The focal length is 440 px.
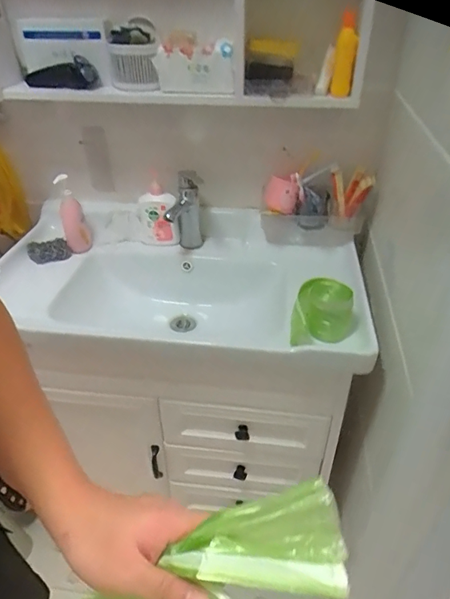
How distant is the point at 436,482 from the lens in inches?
32.45

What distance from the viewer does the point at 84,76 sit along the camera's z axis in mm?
868

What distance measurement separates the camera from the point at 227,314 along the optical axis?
1043 millimetres

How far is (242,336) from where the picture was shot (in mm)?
1028

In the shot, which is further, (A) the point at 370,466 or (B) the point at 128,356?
(A) the point at 370,466

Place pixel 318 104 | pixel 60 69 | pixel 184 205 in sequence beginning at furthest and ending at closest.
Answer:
pixel 184 205
pixel 60 69
pixel 318 104

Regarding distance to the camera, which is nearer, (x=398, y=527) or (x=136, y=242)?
(x=398, y=527)

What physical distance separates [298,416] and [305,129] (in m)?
0.569

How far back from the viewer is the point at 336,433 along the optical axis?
2.851 feet

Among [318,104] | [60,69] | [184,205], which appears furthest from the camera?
[184,205]

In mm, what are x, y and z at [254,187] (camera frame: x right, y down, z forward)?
(70, -265, 1037)

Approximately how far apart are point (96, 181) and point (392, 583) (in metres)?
1.124

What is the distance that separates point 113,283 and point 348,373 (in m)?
0.608

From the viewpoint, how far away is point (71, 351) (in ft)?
2.622

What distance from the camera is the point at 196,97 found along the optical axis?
2.698 ft

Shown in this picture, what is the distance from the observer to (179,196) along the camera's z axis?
100.6 centimetres

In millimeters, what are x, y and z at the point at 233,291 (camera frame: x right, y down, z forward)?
(20, -20, 1052)

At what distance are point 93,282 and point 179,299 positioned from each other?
217mm

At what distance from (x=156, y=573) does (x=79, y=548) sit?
59mm

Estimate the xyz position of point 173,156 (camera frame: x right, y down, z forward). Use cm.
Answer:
(-11.4, -32.0, 97.5)

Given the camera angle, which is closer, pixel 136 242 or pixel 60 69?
pixel 60 69

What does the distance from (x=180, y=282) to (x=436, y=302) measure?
0.667 m

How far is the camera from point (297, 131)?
880 millimetres
